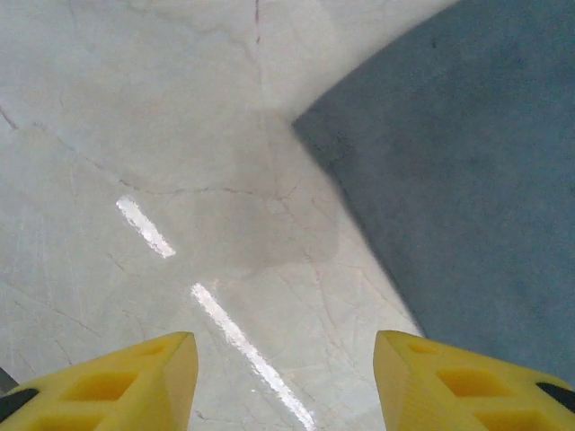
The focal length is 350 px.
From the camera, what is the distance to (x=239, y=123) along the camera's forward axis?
140mm

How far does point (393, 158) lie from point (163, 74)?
0.318 ft

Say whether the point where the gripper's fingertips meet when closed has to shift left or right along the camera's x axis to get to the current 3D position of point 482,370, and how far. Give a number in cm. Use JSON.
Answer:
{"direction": "right", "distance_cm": 3.9}

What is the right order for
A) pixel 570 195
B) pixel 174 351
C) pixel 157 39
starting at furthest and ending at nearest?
1. pixel 570 195
2. pixel 157 39
3. pixel 174 351

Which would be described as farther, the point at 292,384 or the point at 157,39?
the point at 292,384

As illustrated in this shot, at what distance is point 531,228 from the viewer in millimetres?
156

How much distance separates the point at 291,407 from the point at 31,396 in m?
0.133

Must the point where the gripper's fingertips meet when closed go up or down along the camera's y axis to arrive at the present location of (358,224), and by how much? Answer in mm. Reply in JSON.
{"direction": "up", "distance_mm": 32}

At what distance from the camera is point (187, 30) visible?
132mm

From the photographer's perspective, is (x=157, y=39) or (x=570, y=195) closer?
(x=157, y=39)

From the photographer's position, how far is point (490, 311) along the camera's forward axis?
0.537ft

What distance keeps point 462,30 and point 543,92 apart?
0.043 metres

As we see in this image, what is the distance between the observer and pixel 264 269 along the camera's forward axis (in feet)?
0.505

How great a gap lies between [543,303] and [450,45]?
126 mm

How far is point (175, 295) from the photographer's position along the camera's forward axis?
0.154 meters

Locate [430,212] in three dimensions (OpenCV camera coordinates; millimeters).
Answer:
(64, -2, 152)

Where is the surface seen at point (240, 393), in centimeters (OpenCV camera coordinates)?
(-2.0, 8.4, 16.6)

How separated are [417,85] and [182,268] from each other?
0.123 meters

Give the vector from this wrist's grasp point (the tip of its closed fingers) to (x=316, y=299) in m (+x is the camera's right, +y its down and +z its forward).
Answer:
(0.015, 0.002, 0.065)

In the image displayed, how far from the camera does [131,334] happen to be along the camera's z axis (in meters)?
0.157

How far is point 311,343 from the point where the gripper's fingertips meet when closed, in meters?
0.075

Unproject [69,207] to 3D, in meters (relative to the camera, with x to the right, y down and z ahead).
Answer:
(-0.087, -0.004, 0.143)

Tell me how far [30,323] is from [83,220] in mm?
54

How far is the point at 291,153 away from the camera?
0.144 meters

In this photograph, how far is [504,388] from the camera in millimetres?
63

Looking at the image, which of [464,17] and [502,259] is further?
[502,259]

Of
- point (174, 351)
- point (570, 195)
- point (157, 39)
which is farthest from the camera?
point (570, 195)
